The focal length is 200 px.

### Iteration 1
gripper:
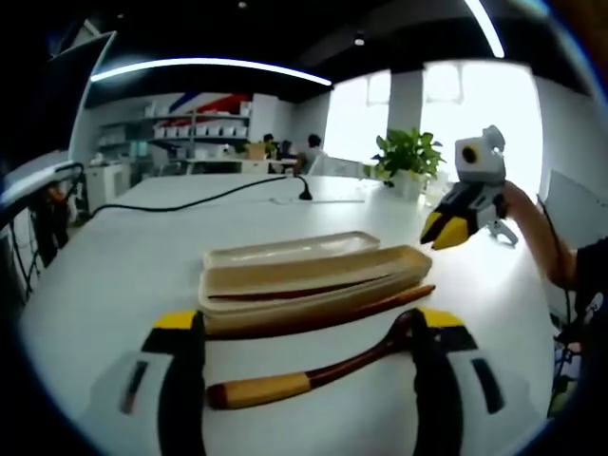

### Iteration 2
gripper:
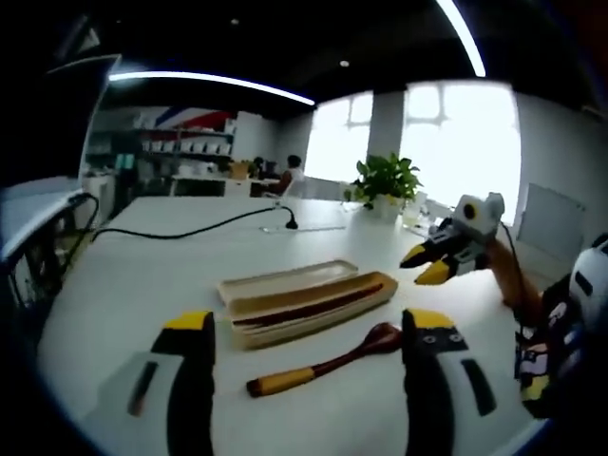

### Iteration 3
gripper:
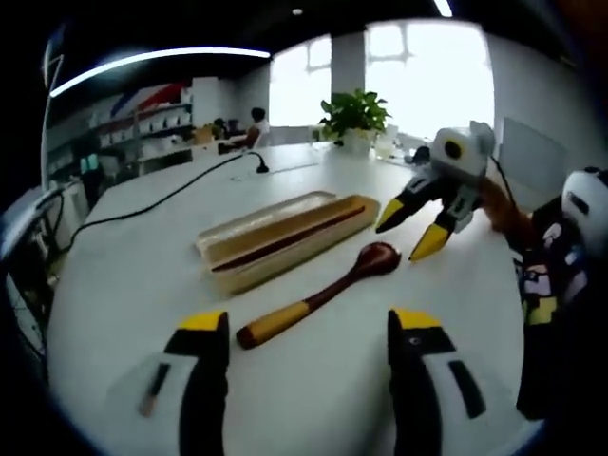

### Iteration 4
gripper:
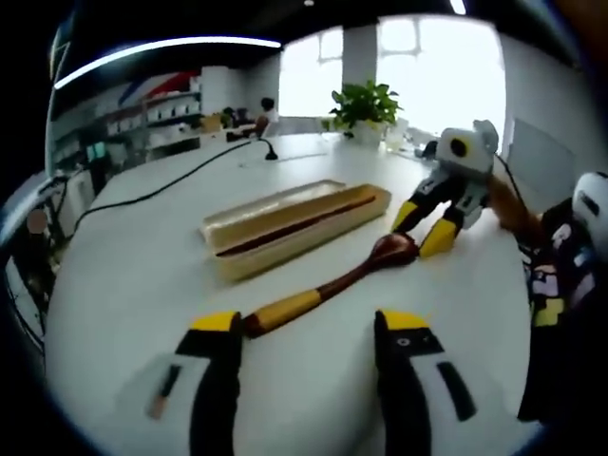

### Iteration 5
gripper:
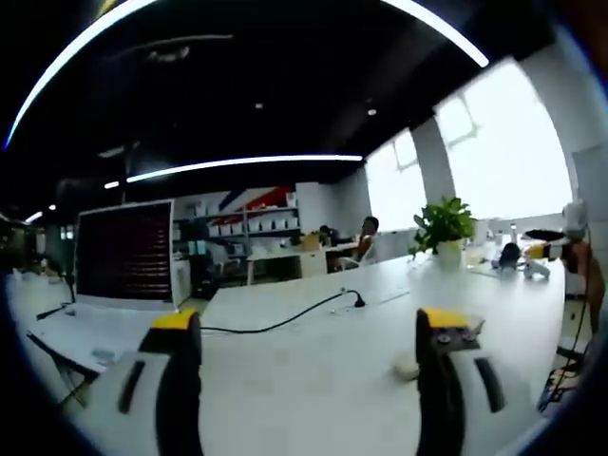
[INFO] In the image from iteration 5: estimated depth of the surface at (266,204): 5357 millimeters.
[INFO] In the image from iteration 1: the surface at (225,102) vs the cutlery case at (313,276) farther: The surface at (225,102).
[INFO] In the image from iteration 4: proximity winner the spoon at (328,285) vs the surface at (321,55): The spoon at (328,285).
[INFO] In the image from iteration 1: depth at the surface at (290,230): 312 millimeters.
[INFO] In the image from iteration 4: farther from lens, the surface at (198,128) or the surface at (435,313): The surface at (198,128).
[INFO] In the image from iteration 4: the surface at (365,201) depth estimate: 278 millimeters.
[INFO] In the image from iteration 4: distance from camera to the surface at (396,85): 2013 millimeters.
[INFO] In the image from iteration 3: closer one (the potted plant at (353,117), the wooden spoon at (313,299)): The wooden spoon.
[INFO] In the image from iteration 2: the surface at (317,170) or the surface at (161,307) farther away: The surface at (317,170).
